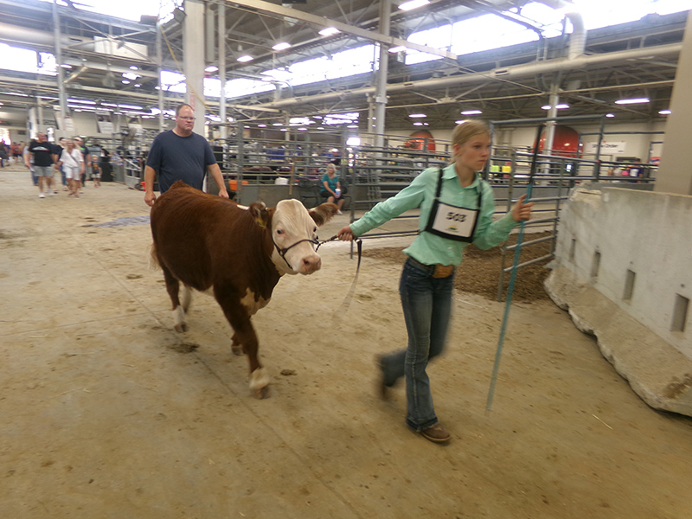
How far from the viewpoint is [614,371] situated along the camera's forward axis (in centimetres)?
309

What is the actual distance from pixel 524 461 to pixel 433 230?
1.21 meters

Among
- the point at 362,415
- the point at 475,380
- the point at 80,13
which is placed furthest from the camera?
the point at 80,13

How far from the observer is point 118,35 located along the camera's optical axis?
60.5ft

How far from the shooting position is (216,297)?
265cm

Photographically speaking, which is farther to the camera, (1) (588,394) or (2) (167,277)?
(2) (167,277)

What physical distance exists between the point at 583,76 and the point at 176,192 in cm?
1873

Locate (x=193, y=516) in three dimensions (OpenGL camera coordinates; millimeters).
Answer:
(-594, -1002, -1671)

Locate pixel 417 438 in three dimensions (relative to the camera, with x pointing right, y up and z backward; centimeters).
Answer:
(37, -93, -224)

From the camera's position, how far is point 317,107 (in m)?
28.0

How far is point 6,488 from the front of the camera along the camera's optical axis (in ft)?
5.74

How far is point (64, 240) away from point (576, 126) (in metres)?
28.1

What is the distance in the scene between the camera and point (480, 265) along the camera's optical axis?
609cm

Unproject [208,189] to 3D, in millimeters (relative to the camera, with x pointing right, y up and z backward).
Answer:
(-3428, 1763, -10734)

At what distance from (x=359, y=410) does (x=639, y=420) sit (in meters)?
1.63

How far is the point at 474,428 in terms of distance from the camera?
2.34m

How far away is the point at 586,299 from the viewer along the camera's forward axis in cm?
405

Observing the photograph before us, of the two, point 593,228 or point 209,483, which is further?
point 593,228

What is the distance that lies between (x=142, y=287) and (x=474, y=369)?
3381 mm

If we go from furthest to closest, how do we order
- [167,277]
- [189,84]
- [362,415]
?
[189,84], [167,277], [362,415]

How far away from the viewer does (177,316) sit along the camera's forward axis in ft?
11.2

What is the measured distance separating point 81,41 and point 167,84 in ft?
20.4

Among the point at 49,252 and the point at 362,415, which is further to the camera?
the point at 49,252
